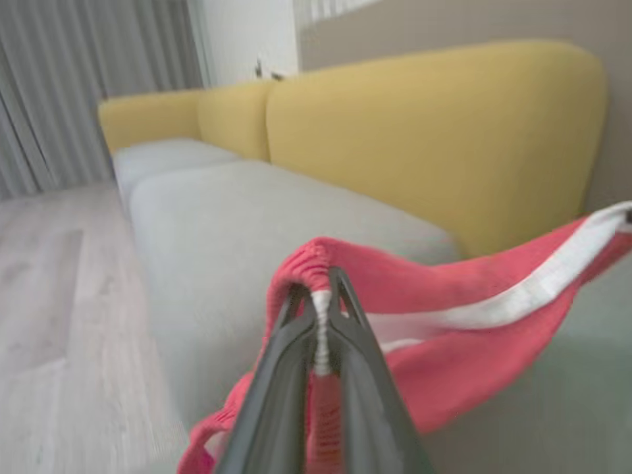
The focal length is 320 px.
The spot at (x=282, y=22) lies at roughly 65 in from the camera.
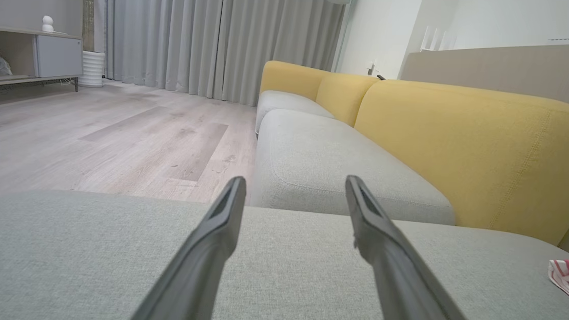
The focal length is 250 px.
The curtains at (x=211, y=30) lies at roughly 128 in from the camera.
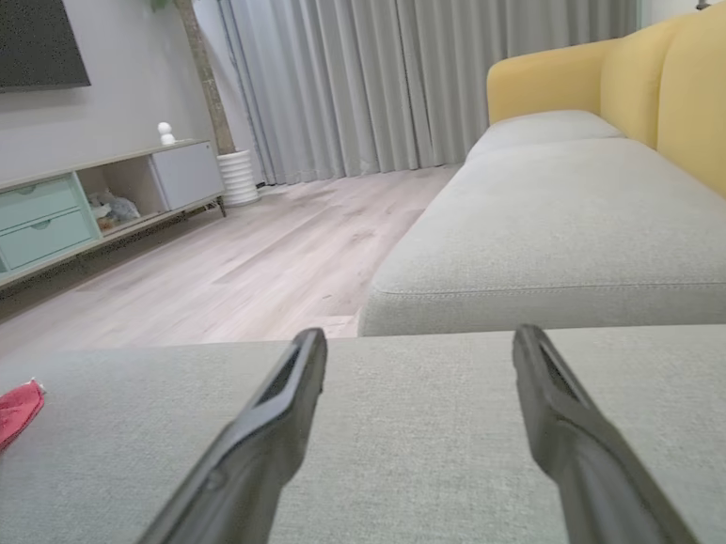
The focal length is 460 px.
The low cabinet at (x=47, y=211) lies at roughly 82 in from the camera.
